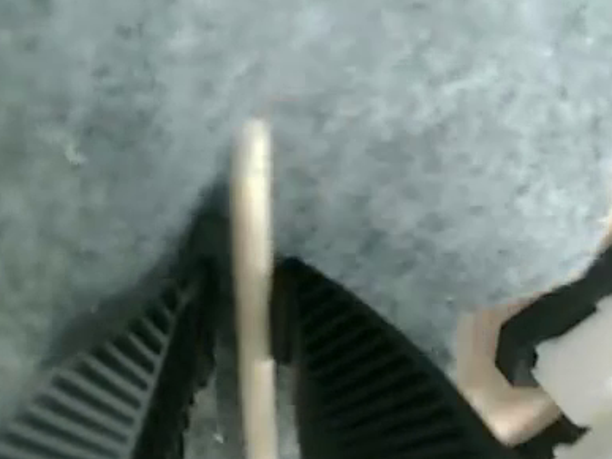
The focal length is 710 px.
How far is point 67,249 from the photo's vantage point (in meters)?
0.111

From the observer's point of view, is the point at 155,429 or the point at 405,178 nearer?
the point at 155,429

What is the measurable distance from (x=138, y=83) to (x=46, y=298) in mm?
39

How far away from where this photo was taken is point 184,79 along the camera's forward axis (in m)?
0.103

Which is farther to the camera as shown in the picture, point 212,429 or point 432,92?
point 212,429

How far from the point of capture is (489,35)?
4.41 inches

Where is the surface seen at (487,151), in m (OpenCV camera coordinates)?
(0.032, -0.014, 0.125)

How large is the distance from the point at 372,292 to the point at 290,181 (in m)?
0.032

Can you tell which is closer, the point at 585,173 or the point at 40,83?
the point at 40,83

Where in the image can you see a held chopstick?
(249, 192)

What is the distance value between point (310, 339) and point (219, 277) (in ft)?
0.080

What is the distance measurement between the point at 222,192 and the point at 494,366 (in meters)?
0.085

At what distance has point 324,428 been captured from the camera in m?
0.094

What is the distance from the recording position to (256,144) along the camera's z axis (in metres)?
0.112

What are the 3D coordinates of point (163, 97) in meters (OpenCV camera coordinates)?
(-0.021, -0.019, 0.103)

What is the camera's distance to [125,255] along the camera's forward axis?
116 millimetres

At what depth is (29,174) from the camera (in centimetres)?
10.4

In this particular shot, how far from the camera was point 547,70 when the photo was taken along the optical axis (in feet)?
0.390
